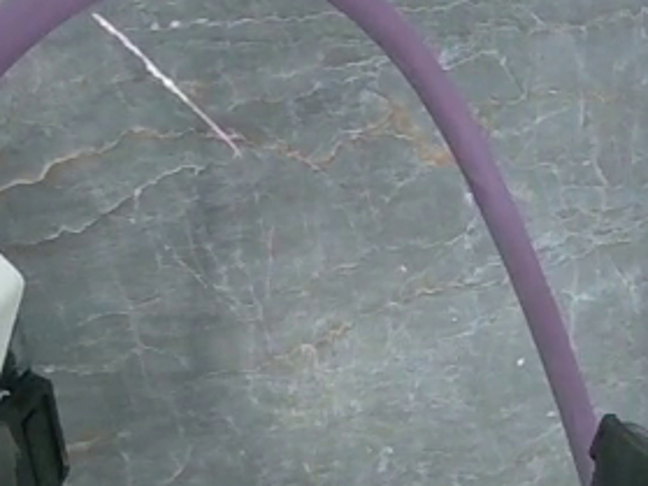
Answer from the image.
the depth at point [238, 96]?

Maybe 0.367 meters.

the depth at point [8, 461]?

Maybe 0.140 meters.

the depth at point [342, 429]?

Maybe 0.382 meters.

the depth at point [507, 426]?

Maybe 0.401 meters.

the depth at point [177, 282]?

Maybe 0.363 meters.

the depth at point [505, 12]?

Maybe 0.394 meters.

